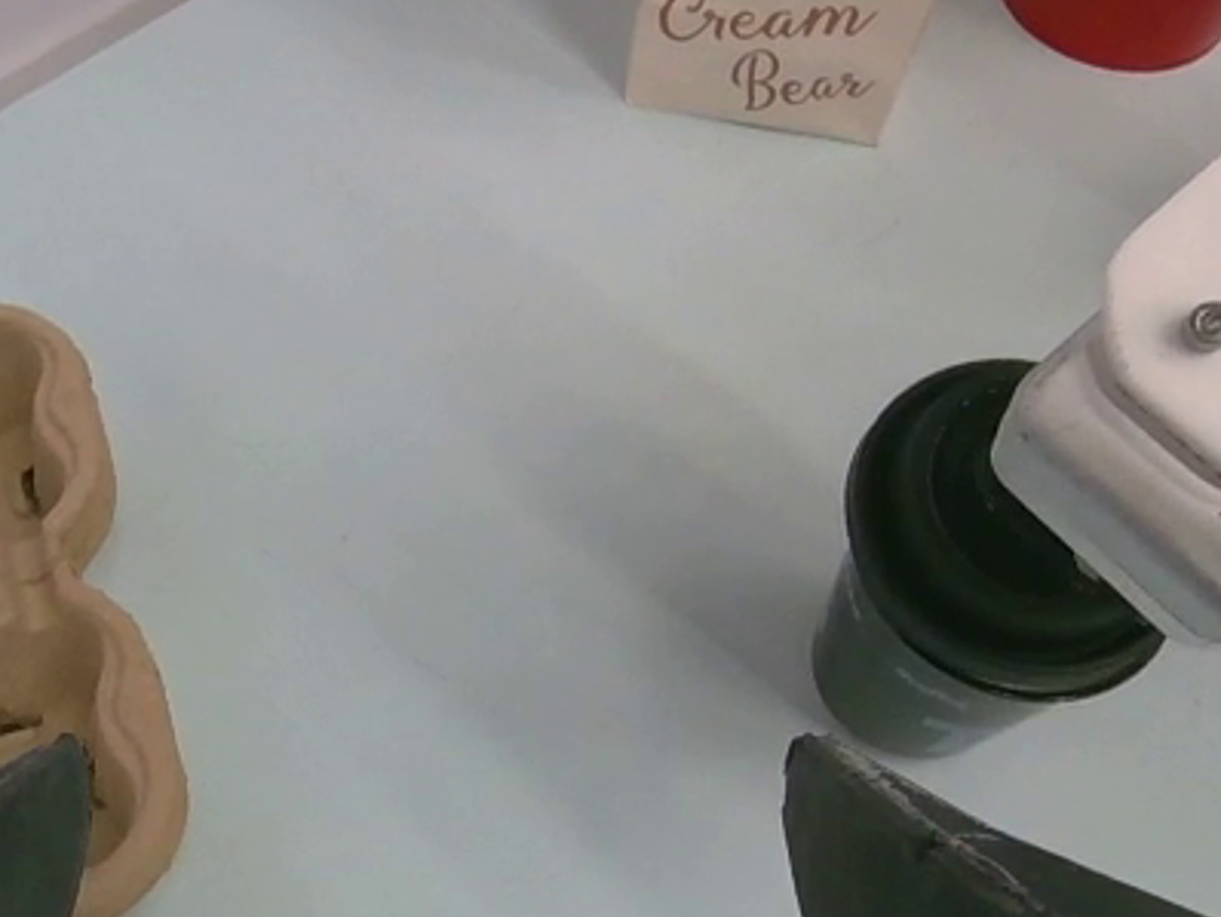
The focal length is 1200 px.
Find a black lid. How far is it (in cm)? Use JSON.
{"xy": [970, 578], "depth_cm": 30.2}
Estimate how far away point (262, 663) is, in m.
0.411
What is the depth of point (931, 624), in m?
0.308
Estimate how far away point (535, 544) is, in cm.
43.2
